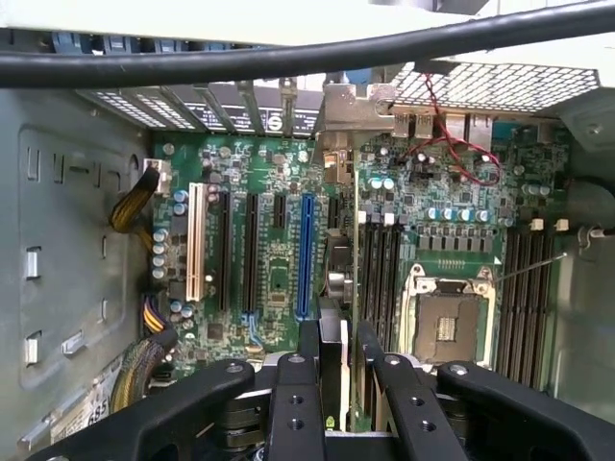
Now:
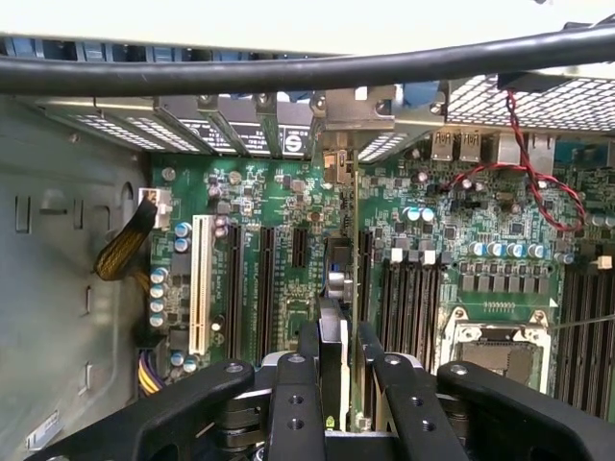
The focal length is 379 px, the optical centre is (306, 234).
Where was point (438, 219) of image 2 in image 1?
[399, 188]
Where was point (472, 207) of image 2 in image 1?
[426, 178]
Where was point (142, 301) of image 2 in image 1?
[146, 258]
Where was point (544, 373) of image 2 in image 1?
[490, 321]
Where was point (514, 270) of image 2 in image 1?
[464, 232]
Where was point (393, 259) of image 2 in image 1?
[358, 220]
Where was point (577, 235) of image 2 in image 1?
[517, 203]
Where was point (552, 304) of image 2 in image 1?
[496, 262]
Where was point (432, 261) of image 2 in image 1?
[392, 222]
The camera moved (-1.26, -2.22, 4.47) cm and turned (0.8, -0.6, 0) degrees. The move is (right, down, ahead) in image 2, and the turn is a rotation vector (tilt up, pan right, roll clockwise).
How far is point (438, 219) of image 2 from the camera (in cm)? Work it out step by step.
In image 1: (399, 188)
Lens distortion: small
Corrected for the turn = (399, 188) rotated by (-0.8, 0.6, 0) degrees = (403, 193)
Shift in x = 403 - 438 = -35 px
Pixels from centre = 403 - 306 = 97 px
Depth = (focal length * move right - pixels from centre * move ahead) / shift = (379 * (-1.26) - 97 * 4.47) / (-35) = (-477.54 - 433.59) / (-35) = -911.13 / (-35) = 26.0 cm
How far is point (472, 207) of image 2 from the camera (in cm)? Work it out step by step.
In image 1: (426, 178)
Lens distortion: small
Corrected for the turn = (426, 178) rotated by (-0.8, 0.6, 0) degrees = (430, 183)
Shift in x = 430 - 472 = -42 px
Pixels from centre = 430 - 306 = 124 px
Depth = (focal length * move right - pixels from centre * move ahead) / shift = (379 * (-1.26) - 124 * 4.47) / (-42) = (-477.54 - 554.28) / (-42) = -1031.82 / (-42) = 24.6 cm
